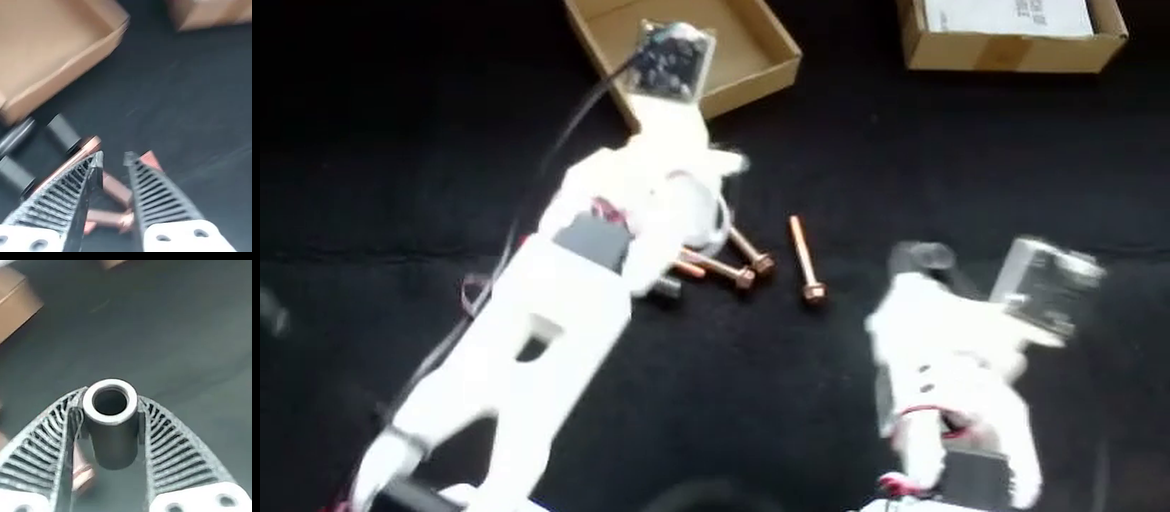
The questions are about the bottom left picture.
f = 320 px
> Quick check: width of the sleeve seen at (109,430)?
2.0 centimetres
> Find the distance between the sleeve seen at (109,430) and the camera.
11.4 centimetres
